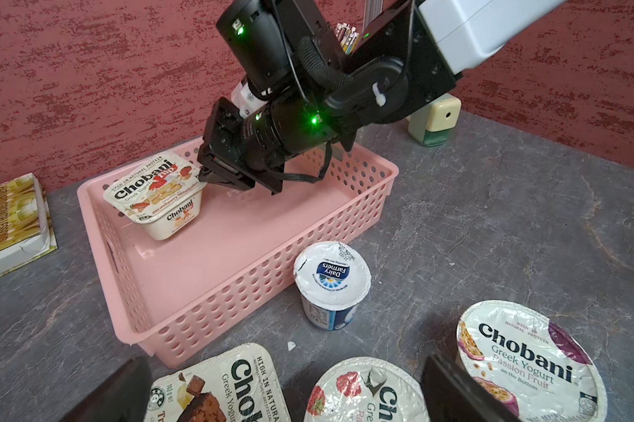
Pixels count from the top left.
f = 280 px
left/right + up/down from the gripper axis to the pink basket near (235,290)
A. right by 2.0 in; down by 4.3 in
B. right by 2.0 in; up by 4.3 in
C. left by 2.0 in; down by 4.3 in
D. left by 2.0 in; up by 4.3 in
C.
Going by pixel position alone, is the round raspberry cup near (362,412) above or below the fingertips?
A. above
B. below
B.
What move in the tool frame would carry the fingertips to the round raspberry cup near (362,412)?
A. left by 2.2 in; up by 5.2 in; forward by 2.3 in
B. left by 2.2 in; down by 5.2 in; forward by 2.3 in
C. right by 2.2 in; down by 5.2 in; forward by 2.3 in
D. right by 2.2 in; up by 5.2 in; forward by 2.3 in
C.
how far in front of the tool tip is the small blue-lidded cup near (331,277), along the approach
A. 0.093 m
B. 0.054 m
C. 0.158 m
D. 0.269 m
C.
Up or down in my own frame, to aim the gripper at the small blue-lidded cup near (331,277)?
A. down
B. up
A.
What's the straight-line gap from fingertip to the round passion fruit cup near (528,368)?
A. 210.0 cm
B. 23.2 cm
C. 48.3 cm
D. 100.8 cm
B.
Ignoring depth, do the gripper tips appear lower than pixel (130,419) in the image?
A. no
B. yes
A.
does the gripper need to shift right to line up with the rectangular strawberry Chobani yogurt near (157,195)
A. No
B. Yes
A.
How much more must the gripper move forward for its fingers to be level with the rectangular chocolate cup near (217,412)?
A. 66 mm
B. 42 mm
A.
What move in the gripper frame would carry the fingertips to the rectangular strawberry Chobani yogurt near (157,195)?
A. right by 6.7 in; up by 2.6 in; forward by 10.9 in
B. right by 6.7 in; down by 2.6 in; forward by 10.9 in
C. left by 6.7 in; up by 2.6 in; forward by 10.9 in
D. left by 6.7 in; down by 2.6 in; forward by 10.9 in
D.
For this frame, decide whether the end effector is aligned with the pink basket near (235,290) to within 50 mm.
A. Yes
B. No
B.
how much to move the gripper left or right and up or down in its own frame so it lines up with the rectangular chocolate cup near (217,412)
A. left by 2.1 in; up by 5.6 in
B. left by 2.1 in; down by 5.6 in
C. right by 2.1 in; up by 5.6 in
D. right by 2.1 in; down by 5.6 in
B.
